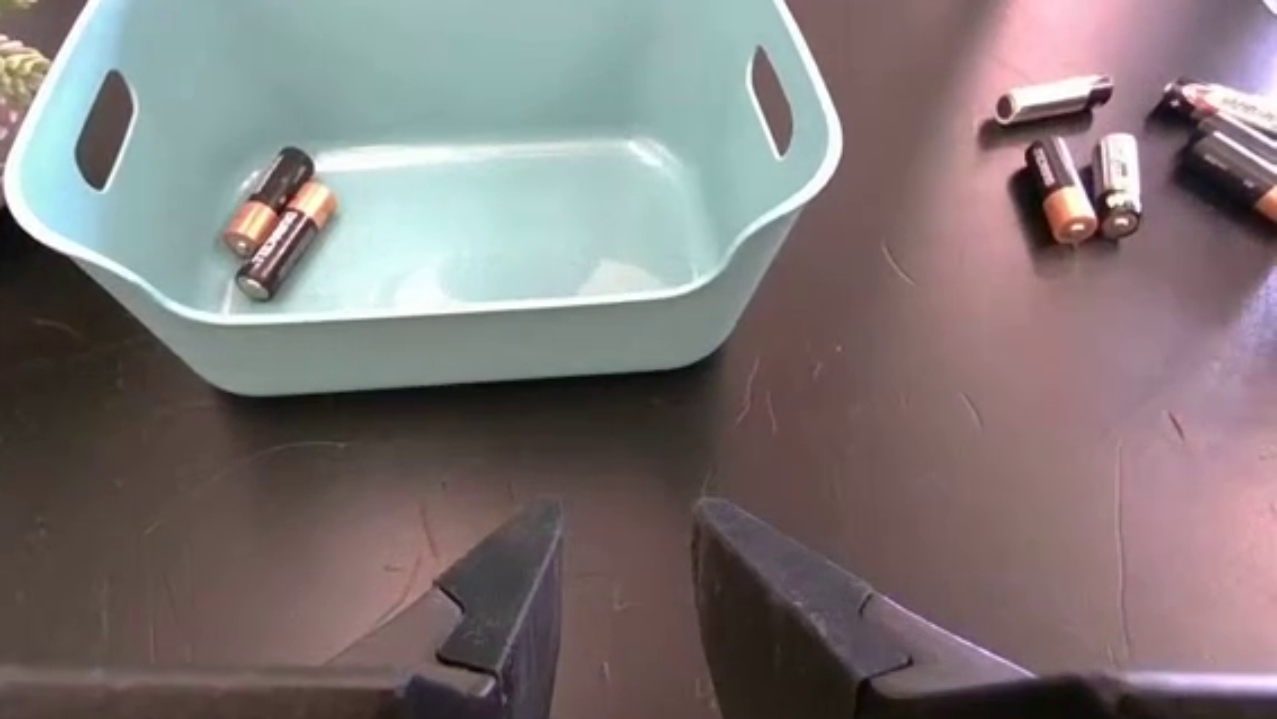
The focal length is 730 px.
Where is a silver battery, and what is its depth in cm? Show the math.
Location: (1075, 95)
Edge pixels: (996, 109), (1114, 88)
Size in the image = sqrt((1114 - 996)^2 + (109 - 88)^2) = 120 px
Physical size: about 5.3 cm
Depth = focal length * physical size / size in the image = 730 * 5.3 / 120 = 32.2 cm
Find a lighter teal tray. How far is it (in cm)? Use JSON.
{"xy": [534, 134], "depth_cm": 28.7}
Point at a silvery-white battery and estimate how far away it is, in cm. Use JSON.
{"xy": [1113, 156], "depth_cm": 28.4}
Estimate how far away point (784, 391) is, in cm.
23.2
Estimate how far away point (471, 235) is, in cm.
26.6
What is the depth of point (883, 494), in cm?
20.9
